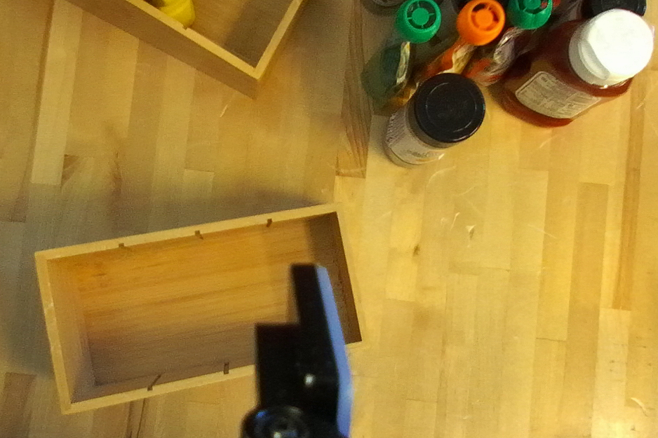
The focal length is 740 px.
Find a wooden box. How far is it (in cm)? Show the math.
Location: (158, 298)
Edge pixels: (47, 333), (351, 280)
Apparent size = sqrt((351 - 47)^2 + (333 - 280)^2) = 309 px
Real size: about 26.4 cm
Distance from the camera = focal length * real size / apparent size = 740 * 26.4 / 309 = 63.2 cm
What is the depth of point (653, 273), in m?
0.678
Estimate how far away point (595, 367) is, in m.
0.672
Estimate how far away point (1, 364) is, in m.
0.676
